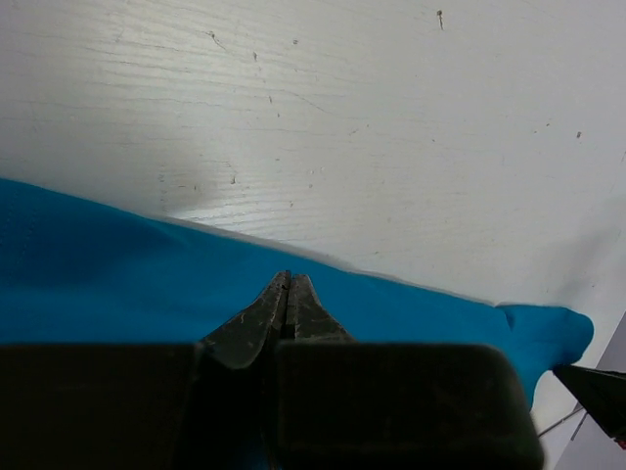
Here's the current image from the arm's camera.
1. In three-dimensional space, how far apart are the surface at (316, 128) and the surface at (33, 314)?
Around 14.8 cm
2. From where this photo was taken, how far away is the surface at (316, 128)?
Around 19.1 cm
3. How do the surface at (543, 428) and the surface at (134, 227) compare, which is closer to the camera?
The surface at (134, 227)
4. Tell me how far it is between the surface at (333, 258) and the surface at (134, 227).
Around 11.5 cm
